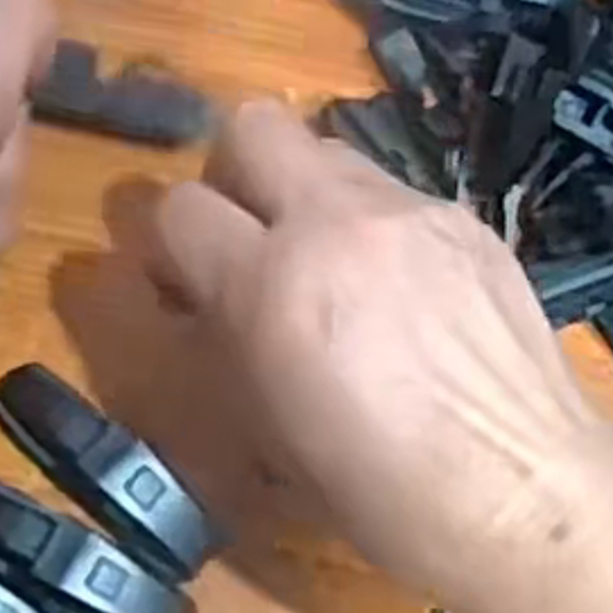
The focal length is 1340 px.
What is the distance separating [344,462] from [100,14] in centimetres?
19.7

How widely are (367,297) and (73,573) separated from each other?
0.112m

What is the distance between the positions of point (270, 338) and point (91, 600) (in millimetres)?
95

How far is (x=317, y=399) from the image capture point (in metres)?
0.296

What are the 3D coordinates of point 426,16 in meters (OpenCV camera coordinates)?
(0.039, -0.095, 0.440)

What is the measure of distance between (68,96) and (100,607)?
6.19 inches

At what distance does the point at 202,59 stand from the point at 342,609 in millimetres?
176

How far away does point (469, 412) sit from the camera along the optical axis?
0.298 metres

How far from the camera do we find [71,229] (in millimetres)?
404

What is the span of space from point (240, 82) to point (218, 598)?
0.162 metres

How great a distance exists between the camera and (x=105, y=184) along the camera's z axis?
1.342 feet

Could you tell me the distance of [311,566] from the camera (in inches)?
14.75

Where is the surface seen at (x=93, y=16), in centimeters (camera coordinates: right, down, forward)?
(-6.9, -9.4, 42.7)

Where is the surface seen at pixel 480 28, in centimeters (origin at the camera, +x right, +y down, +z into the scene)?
(5.6, -9.0, 43.6)

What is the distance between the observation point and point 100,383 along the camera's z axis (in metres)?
0.386

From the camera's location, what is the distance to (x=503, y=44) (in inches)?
17.06

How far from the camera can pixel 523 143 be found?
16.07 inches

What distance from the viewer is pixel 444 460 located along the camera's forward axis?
11.60 inches
